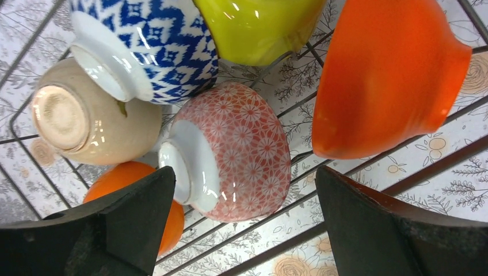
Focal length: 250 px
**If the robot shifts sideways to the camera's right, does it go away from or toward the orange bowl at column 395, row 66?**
Toward

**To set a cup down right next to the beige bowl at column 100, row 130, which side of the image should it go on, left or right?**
Left

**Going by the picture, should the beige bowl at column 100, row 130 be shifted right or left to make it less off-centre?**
Right

